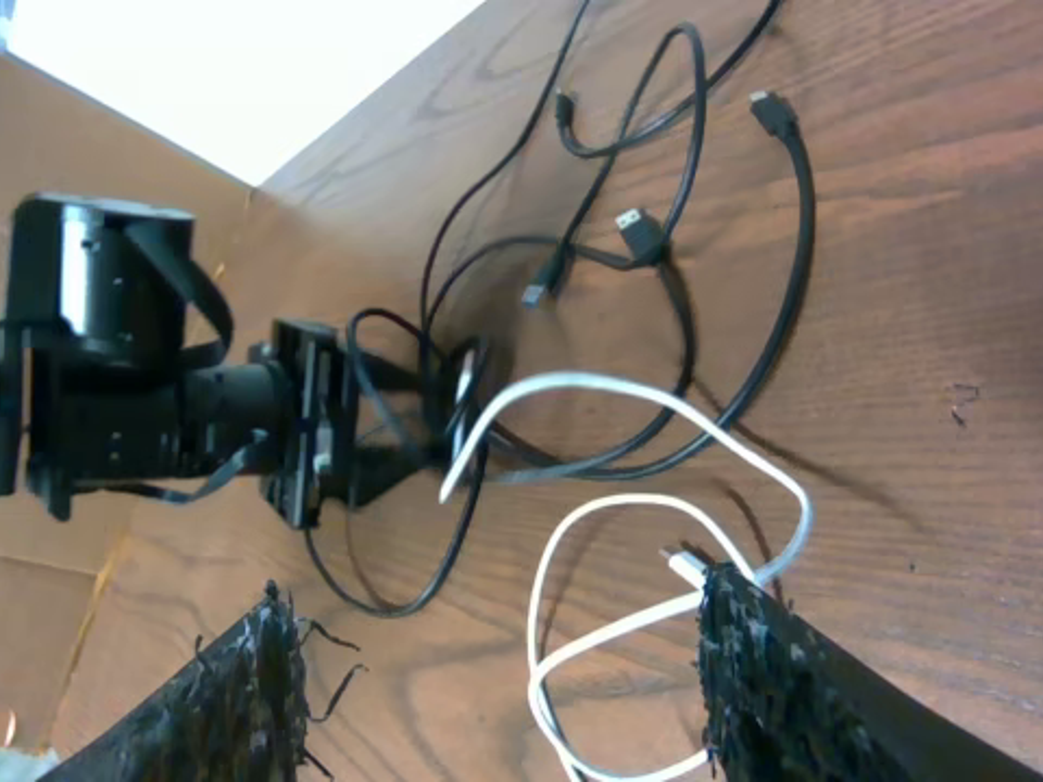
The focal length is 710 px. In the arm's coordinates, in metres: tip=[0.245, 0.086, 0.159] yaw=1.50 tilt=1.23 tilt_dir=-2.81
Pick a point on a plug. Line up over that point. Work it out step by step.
Plug: at (644, 235)
Where the gripper would land: (950, 767)
Error right in the picture ≈ -0.053 m
Error up in the picture ≈ 0.237 m
Picture right, in the arm's axes = (cos(yaw), sin(yaw)) = (cos(1.50), sin(1.50)) = (0.071, 0.997)
Picture up, in the arm's axes = (-sin(yaw), cos(yaw)) = (-0.997, 0.071)
Move = error right × picture right + error up × picture up = -0.053 × (0.071, 0.997) + 0.237 × (-0.997, 0.071) = (-0.240, -0.036) m
Target = tip + move = (0.245, 0.086) + (-0.240, -0.036) = (0.005, 0.050) m
Distance to move = √((-0.240)² + (-0.036)²) = 0.243 m
Lined up before the move (within 0.02 m)? 0.243 ≥ 0.02, so no
